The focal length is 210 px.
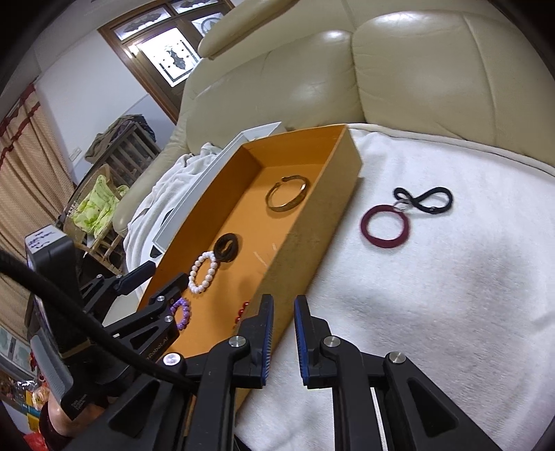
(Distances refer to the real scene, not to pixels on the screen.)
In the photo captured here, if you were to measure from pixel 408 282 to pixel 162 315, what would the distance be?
0.20 meters

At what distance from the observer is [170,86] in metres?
1.92

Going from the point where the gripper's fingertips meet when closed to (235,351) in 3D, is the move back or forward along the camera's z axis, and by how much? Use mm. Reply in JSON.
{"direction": "back", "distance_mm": 57}

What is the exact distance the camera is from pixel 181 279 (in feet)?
0.63

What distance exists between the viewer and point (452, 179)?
0.18 metres

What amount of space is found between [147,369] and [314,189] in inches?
6.62

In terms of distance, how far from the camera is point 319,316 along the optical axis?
17.6 centimetres

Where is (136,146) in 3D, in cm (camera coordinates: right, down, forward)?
(-132.4, -89.8, 147.4)

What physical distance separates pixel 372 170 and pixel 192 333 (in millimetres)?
313

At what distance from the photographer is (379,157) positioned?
0.833 feet

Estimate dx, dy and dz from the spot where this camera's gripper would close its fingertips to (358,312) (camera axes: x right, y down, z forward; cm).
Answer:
(6.1, 1.8, 3.0)

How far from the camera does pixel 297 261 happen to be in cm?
17.7

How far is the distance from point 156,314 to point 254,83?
21.34 inches

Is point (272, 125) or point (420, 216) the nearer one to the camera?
point (420, 216)

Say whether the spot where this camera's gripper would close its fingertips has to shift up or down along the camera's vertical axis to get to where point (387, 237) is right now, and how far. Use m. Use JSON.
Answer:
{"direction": "up", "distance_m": 0.043}

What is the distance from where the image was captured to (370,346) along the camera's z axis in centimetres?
13.8

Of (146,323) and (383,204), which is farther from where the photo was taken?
(383,204)

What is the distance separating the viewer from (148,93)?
174.2 centimetres

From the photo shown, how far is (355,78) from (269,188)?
28.0cm

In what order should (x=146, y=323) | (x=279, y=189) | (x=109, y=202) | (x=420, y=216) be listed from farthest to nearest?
(x=109, y=202), (x=279, y=189), (x=420, y=216), (x=146, y=323)

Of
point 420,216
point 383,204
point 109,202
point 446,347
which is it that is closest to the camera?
point 446,347

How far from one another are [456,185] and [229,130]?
1.835ft

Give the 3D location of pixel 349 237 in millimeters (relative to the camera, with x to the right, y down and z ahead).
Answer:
(67, -8, 203)

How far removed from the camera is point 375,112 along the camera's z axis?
294 mm

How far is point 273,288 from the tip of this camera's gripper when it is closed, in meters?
0.04

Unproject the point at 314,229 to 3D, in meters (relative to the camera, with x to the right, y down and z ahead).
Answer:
(0.029, -0.013, 0.186)

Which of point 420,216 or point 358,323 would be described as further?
point 420,216
